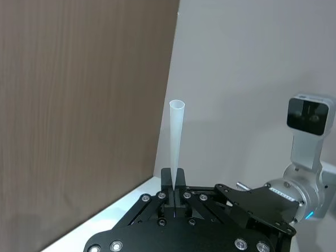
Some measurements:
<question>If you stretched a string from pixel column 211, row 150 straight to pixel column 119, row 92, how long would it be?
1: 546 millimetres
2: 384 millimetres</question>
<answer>2</answer>
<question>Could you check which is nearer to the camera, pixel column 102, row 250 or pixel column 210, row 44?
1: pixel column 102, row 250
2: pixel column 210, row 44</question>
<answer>1</answer>
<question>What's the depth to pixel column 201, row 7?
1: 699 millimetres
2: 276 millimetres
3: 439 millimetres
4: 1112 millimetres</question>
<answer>1</answer>
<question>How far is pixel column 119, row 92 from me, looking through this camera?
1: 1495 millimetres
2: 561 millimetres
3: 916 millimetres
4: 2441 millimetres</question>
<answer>2</answer>
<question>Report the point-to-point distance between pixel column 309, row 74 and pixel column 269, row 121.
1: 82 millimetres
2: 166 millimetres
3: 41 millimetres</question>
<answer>2</answer>
